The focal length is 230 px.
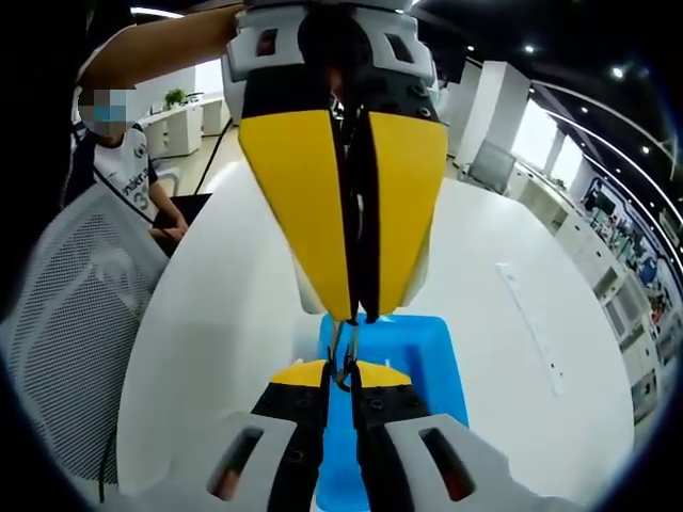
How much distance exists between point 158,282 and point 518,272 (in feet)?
2.159

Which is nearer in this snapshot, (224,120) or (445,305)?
(445,305)

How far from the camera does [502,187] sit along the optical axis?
1.892 m

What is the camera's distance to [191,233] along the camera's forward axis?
0.995 feet

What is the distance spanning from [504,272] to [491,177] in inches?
86.08

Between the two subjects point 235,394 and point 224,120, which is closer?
point 235,394

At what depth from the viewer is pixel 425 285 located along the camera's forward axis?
31.1cm

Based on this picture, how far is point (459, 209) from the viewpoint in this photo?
0.535m

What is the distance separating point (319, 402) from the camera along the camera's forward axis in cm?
6.9

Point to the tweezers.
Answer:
(352,344)

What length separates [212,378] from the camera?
16.9 cm

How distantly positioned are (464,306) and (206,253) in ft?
1.250

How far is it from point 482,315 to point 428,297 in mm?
97

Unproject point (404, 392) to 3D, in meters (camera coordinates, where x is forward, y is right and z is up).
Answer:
(0.073, 0.023, -0.050)

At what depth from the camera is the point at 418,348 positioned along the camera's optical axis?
8.82 inches

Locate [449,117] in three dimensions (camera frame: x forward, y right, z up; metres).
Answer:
(3.307, 2.004, 2.707)

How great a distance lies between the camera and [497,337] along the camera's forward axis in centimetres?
25.8

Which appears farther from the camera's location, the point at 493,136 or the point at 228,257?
the point at 493,136
